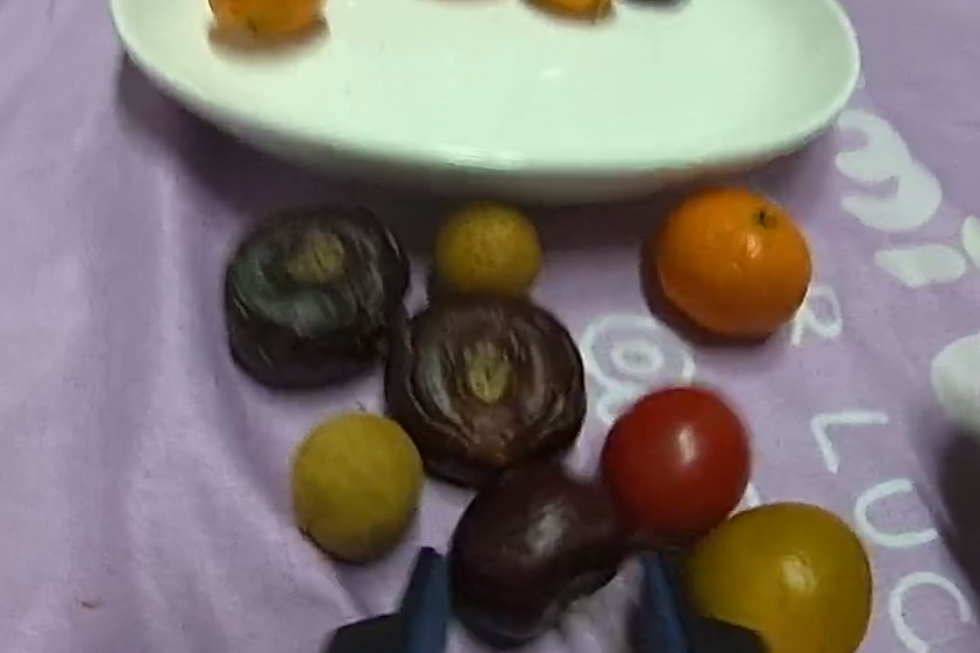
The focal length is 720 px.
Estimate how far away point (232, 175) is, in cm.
17.2
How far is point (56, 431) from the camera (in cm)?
12.7
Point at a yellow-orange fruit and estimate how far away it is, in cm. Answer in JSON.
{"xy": [779, 590], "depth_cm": 10.7}
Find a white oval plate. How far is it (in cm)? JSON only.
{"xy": [496, 98], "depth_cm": 20.2}
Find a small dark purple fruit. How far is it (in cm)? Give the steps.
Pixel: (535, 546)
Endpoints: (482, 493), (571, 604)
Size in the image = sqrt((571 - 482)^2 + (604 - 493)^2) = 142 px
Physical size ≈ 2.4 cm
Depth = focal length * physical size / size in the image = 720 * 2.4 / 142 = 12.2 cm
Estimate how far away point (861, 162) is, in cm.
22.9
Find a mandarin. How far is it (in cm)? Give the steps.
Pixel: (731, 263)
Endpoints: (664, 221), (797, 310)
Size in the image = sqrt((797 - 664)^2 + (310 - 221)^2) = 160 px
Physical size ≈ 3.8 cm
Depth = focal length * physical size / size in the image = 720 * 3.8 / 160 = 17.1 cm
